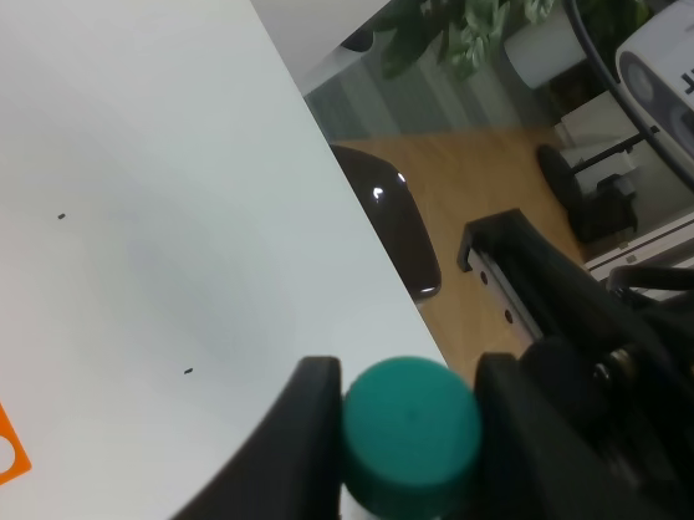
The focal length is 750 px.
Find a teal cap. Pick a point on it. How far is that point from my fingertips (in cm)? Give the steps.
Where the fingertips would meet: at (408, 410), depth ≈ 12.4 cm
Teal cap: at (411, 433), depth ≈ 10.7 cm
Forward = object depth − fingertip depth = 10.7 − 12.4 = -1.7 cm
Right of the fingertips ≈ 0.0 cm
Down from the fingertips ≈ -0.1 cm
Straight-line distance = √(forward² + right² + down²) = √((-1.7)² + 0.0² + (-0.1)²) = 1.7 cm
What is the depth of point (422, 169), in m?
2.69
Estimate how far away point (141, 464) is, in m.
0.40
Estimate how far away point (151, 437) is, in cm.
40.8
